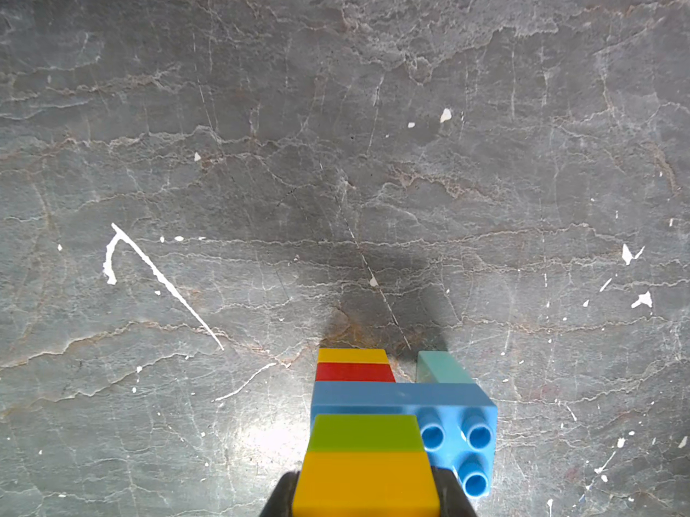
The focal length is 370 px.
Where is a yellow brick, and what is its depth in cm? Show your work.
Position in the image: (329, 354)
Opposite edges: (318, 355), (386, 356)
Span in pixels = sqrt((386 - 318)**2 + (356 - 355)**2) = 68 px
Actual span ~ 3.0 cm
Depth = focal length * actual span / span in pixels = 370 * 3.0 / 68 = 16.3 cm
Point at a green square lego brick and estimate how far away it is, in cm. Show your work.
Position in the image: (340, 432)
Opposite edges: (311, 433), (419, 433)
Span in pixels = 419 - 311 = 108 px
Actual span ~ 2.9 cm
Depth = focal length * actual span / span in pixels = 370 * 2.9 / 108 = 9.9 cm
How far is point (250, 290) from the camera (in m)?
0.170
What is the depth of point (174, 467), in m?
0.178
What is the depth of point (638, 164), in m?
0.177
